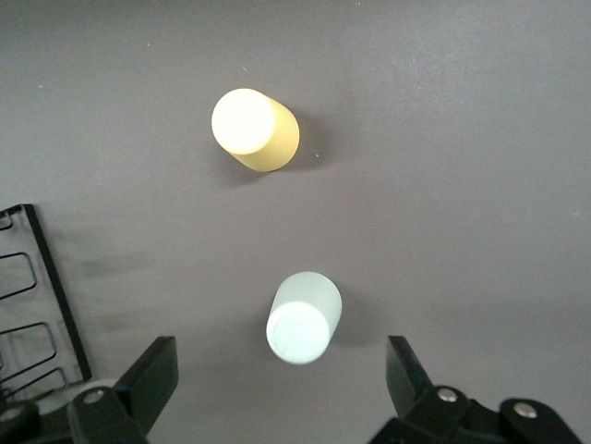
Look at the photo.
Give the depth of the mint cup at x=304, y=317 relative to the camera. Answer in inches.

It's 12.1 in away.

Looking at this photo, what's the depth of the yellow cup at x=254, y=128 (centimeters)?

Around 30.6 cm.

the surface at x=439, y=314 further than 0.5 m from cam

Nope.

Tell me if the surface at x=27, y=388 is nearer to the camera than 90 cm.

Yep.

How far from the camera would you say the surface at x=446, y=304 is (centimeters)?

It's roughly 37.9 cm from the lens.

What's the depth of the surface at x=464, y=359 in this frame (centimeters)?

About 38.2 cm.

